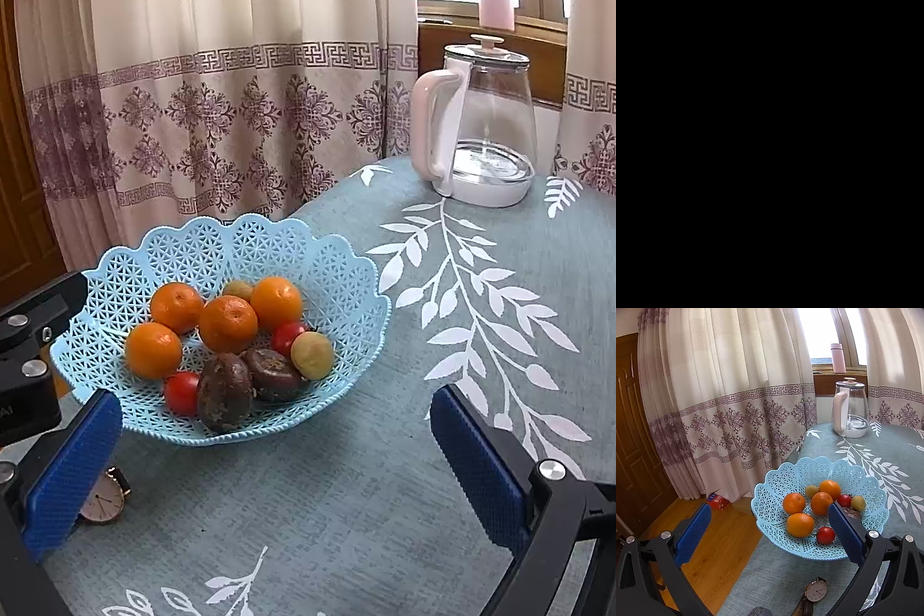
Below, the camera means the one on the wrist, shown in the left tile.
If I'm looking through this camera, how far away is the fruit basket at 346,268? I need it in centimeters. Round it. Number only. 28
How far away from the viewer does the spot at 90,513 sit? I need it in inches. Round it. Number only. 7
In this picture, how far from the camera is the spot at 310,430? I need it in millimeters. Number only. 227
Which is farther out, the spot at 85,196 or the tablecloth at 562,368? spot at 85,196
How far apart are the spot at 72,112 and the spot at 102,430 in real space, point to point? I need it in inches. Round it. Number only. 56
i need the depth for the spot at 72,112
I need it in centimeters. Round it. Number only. 105
